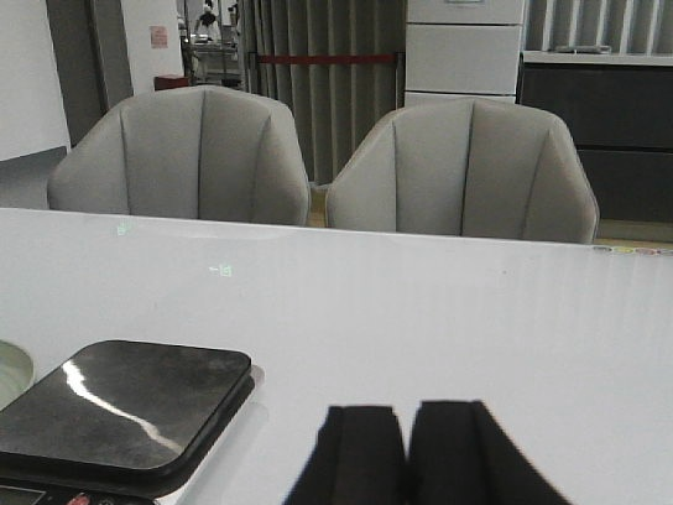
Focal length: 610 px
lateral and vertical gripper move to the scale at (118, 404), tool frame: Left 18.7 centimetres; down 14.8 centimetres
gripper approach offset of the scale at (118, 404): 25.5 centimetres
